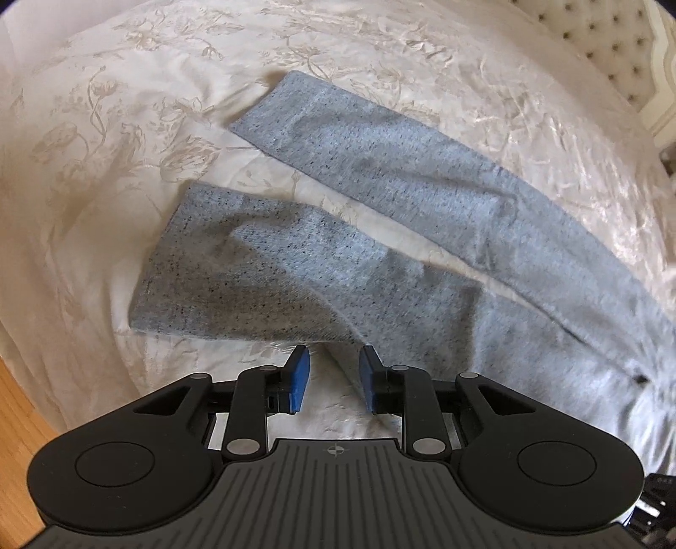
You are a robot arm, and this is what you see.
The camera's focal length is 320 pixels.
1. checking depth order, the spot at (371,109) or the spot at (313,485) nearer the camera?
The spot at (313,485).
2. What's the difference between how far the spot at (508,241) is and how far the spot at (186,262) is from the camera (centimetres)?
9.6 cm.
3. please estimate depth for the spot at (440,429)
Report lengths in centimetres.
6.7 cm.
